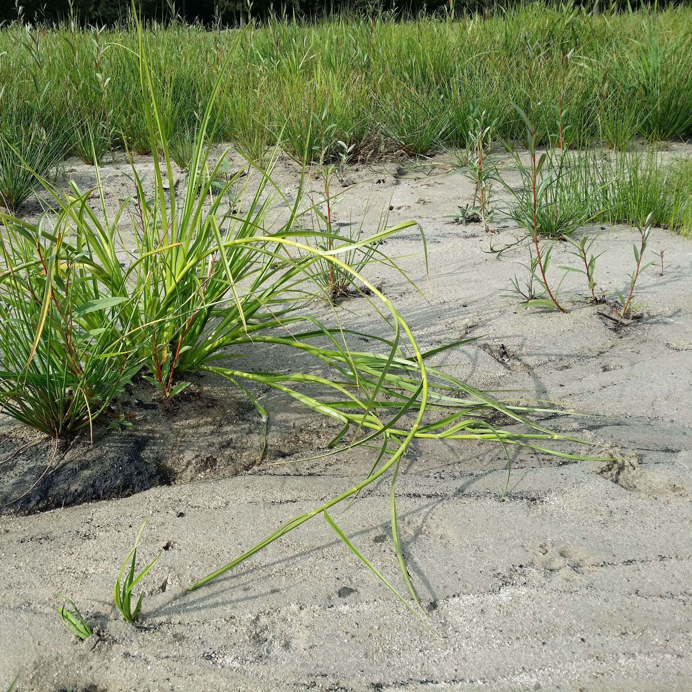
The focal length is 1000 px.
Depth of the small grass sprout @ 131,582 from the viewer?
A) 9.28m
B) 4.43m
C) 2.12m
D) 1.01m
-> D)
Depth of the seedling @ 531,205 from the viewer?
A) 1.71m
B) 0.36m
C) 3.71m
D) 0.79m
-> A)
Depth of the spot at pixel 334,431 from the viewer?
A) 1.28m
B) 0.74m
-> A)
